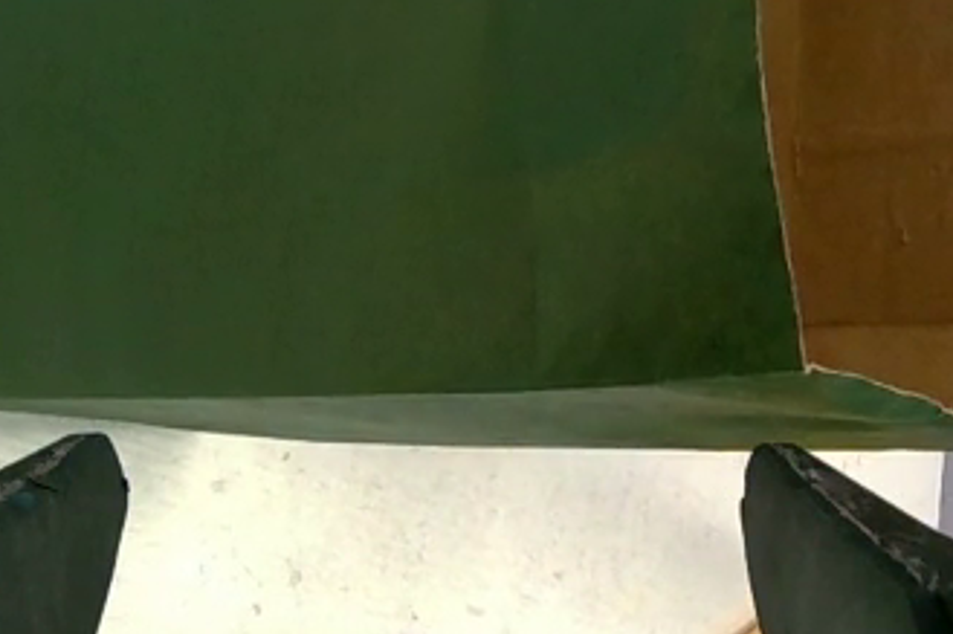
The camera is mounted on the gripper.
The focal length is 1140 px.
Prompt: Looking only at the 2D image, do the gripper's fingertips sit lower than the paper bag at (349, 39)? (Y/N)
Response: Y

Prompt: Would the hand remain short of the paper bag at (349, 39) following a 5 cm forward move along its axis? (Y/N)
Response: Y

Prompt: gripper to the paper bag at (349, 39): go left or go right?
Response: Left

